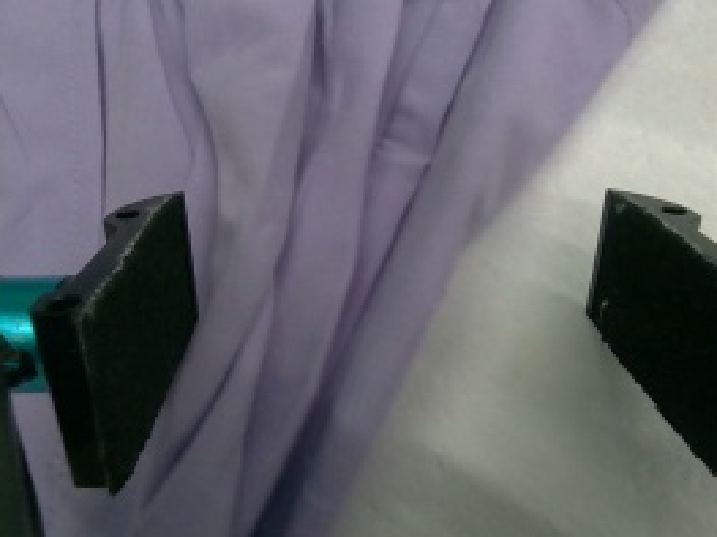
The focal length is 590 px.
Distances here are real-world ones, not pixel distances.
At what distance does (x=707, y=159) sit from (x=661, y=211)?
0.049 m

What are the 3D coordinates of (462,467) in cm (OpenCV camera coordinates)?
(1.7, 3.3, 9.8)

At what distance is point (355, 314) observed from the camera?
8.4 cm

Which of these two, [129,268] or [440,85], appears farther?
[440,85]

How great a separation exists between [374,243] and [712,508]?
6.4 cm

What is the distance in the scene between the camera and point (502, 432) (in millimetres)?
99

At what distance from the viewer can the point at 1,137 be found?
3.73 inches

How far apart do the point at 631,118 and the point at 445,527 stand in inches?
3.32

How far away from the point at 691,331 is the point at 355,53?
0.059 m

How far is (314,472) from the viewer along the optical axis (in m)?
0.093

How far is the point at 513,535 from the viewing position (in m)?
0.093

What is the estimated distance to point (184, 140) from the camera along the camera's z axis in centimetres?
8.9

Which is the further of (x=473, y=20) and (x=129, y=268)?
(x=473, y=20)

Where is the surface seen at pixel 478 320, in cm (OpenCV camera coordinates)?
(2.1, 0.9, 10.7)

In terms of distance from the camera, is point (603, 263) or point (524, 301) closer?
point (603, 263)

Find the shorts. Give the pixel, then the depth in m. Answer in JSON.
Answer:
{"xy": [219, 164], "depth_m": 0.086}

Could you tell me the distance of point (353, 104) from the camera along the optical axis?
8.8cm

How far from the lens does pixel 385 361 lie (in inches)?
4.09
